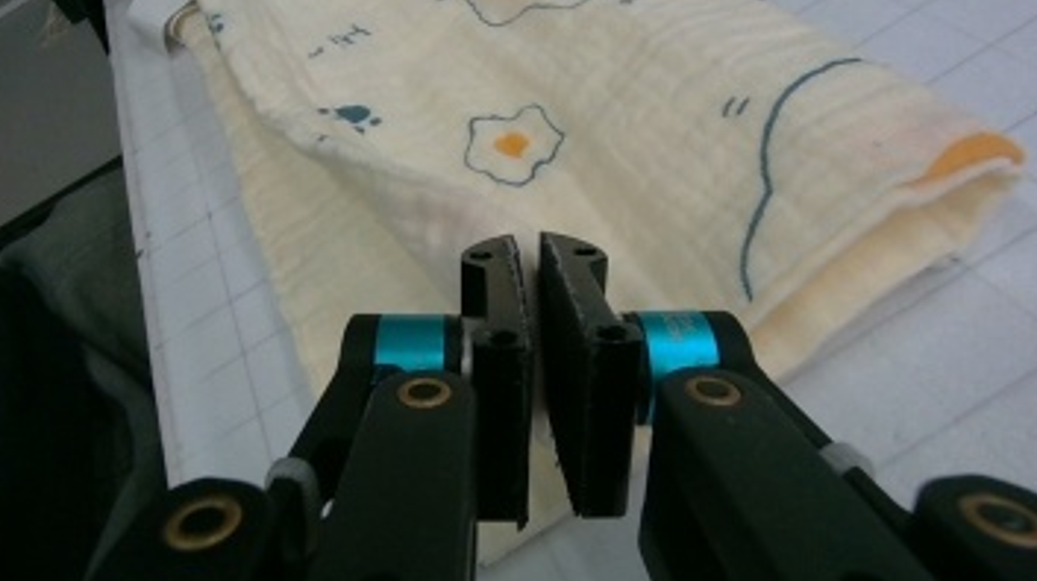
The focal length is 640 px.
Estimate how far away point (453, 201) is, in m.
0.133
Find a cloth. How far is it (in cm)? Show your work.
Pixel: (603, 77)
Endpoints: (236, 154), (999, 134)
Size in the image = √((999 - 236)² + (154 - 134)²) = 763 px
True size ≈ 20.0 cm
Distance from the camera = focal length · true size / size in the image = 640 · 20.0 / 763 = 16.8 cm
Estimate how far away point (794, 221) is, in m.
0.124
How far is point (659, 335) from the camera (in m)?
0.081
